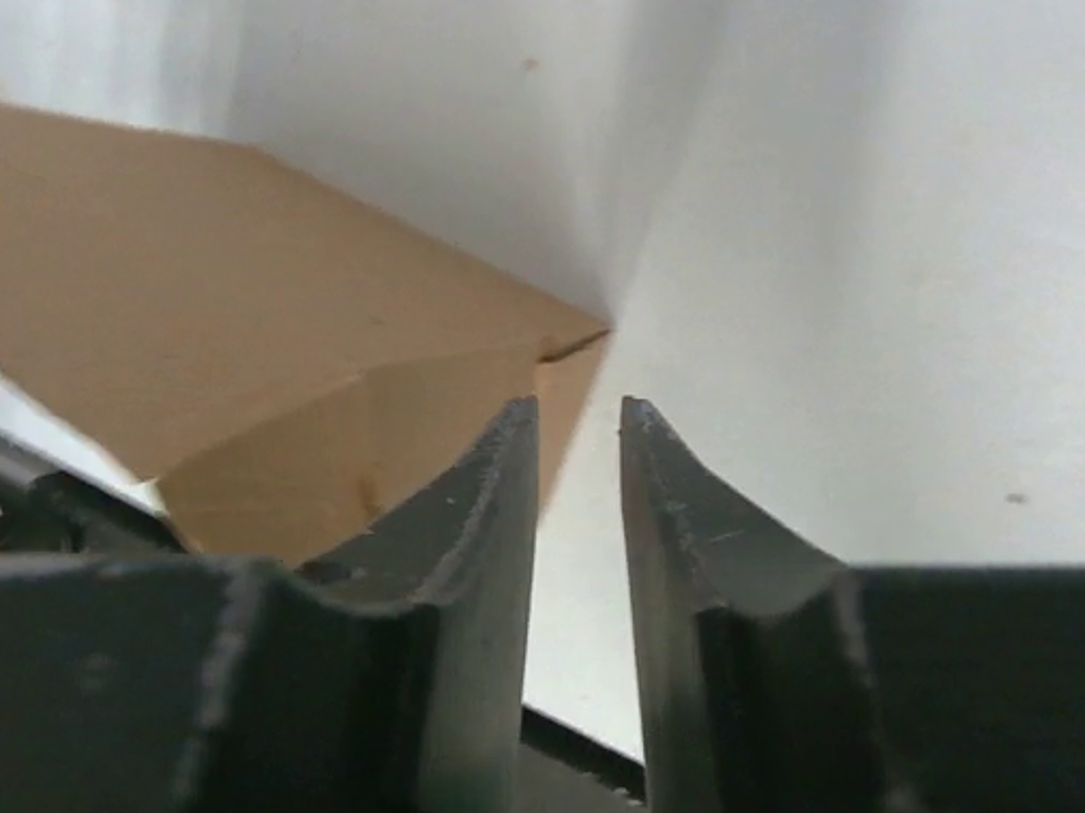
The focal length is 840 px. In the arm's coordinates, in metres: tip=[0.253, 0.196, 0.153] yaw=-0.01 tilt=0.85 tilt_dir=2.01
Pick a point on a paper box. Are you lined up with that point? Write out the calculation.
Paper box: pixel (281, 355)
Going straight down, the gripper lands at: (764, 295)
Error right in the picture ≈ -0.065 m
Error up in the picture ≈ 0.001 m
Picture right, in the arm's axes = (cos(yaw), sin(yaw)) = (cos(-0.01), sin(-0.01)) = (1.000, -0.010)
Picture up, in the arm's axes = (-sin(yaw), cos(yaw)) = (0.010, 1.000)
Move = error right × picture right + error up × picture up = -0.065 × (1.000, -0.010) + 0.001 × (0.010, 1.000) = (-0.065, 0.002) m
Target = tip + move = (0.253, 0.196) + (-0.065, 0.002) = (0.188, 0.198) m
Length of the move = √((-0.065)² + 0.002²) = 0.065 m
Lined up (within 0.02 m)? 0.065 ≥ 0.02, so no
